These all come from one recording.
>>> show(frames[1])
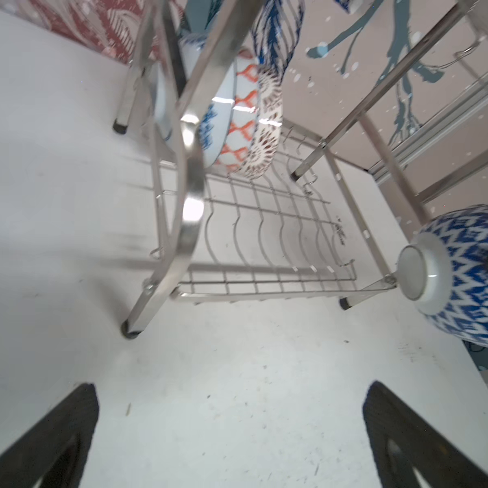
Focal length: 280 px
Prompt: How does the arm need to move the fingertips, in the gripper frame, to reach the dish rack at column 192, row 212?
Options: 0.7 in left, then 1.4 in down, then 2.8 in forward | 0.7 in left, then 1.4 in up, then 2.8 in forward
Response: 0.7 in left, then 1.4 in up, then 2.8 in forward

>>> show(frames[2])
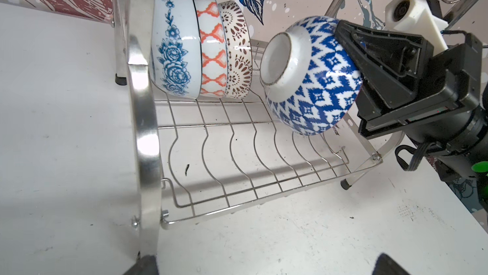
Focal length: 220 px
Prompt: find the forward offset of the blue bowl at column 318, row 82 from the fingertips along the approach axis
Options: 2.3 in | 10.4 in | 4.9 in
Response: 4.9 in

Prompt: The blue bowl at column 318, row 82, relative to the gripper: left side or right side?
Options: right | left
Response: right

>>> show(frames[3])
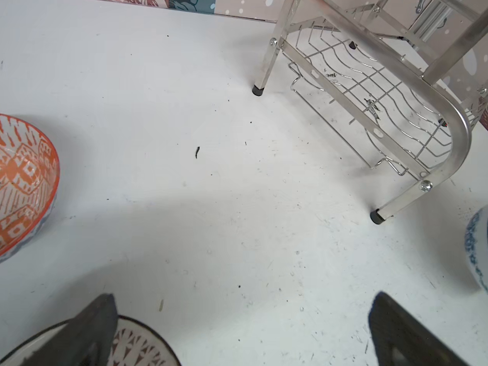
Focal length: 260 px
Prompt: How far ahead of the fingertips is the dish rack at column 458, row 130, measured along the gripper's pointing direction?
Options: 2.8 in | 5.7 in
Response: 5.7 in

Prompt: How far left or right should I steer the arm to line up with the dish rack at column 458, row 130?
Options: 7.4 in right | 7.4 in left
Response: 7.4 in right

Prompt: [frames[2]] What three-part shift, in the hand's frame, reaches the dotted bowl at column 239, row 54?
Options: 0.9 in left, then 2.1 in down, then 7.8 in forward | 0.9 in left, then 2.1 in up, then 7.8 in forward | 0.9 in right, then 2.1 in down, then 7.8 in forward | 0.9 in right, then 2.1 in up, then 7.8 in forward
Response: 0.9 in left, then 2.1 in up, then 7.8 in forward

